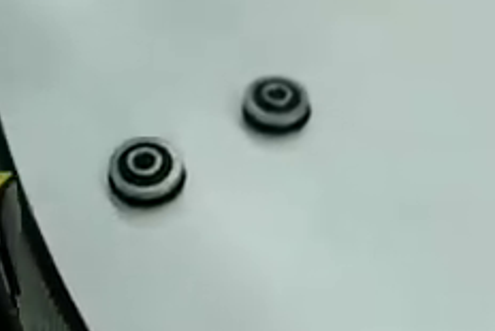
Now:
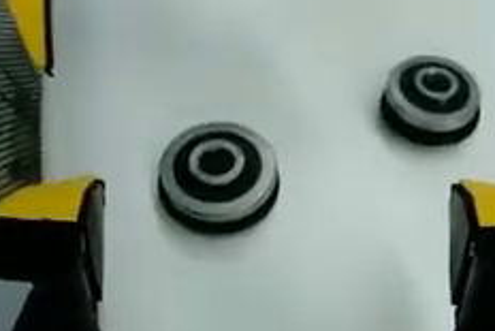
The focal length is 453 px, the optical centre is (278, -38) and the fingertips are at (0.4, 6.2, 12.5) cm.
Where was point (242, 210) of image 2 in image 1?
[165, 189]
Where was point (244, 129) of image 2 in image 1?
[156, 139]
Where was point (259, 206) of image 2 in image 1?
[174, 185]
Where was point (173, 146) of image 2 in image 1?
[116, 154]
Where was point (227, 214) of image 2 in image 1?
[155, 193]
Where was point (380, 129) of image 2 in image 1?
[244, 127]
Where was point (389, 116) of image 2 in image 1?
[248, 118]
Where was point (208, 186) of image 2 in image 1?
[142, 177]
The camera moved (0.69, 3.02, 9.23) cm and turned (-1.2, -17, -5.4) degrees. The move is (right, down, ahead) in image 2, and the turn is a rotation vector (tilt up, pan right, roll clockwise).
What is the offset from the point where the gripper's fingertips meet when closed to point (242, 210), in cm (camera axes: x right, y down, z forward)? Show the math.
Match in image 1: (165, 189)
Lens distortion: too large to triangulate
Depth by eye ≈ 13.3 cm
Right of the camera ≈ -1.2 cm
Down from the camera ≈ 8.2 cm
Offset = (right, down, depth) − fingertips = (-1.2, 8.2, 13.3) − (0.4, 6.2, 12.5) = (-1.6, 2.0, 0.8) cm
Between the fingers? no
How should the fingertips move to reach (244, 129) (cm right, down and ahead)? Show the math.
Match in image 1: (156, 139)
Lens distortion: too large to triangulate
Depth by eye ≈ 16.2 cm
Right of the camera ≈ -1.3 cm
Down from the camera ≈ 6.3 cm
Offset = (right, down, depth) − fingertips = (-1.3, 6.3, 16.2) − (0.4, 6.2, 12.5) = (-1.7, 0.1, 3.7) cm
Between the fingers? no
